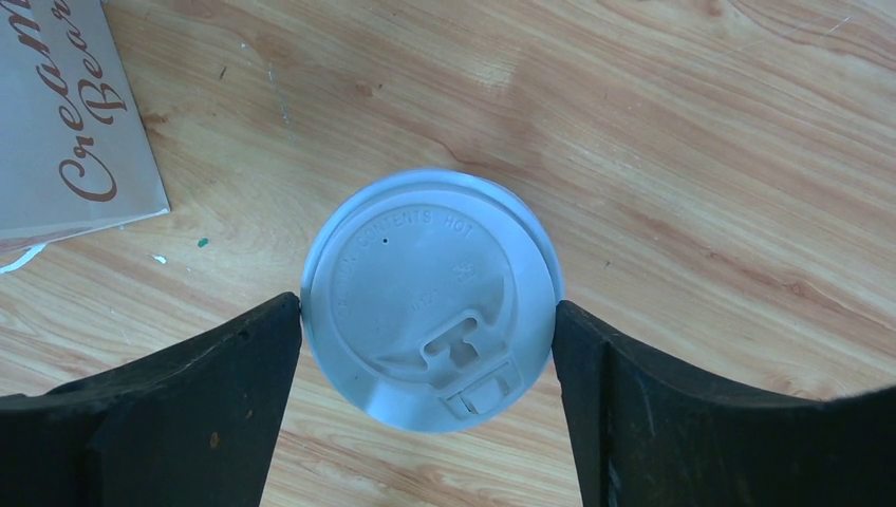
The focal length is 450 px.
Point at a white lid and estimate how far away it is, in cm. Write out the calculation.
Position in the image: (433, 280)
Edges: (401, 428), (457, 172)
Size in the image = √((457 - 401)² + (428 - 172)²) = 262 px
Actual size ≈ 8.4 cm
Depth = focal length × actual size / size in the image = 450 × 8.4 / 262 = 14.4 cm
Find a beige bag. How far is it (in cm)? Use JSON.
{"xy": [79, 171], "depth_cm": 17.8}
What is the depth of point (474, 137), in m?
0.236
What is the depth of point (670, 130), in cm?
23.8
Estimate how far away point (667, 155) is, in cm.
24.0
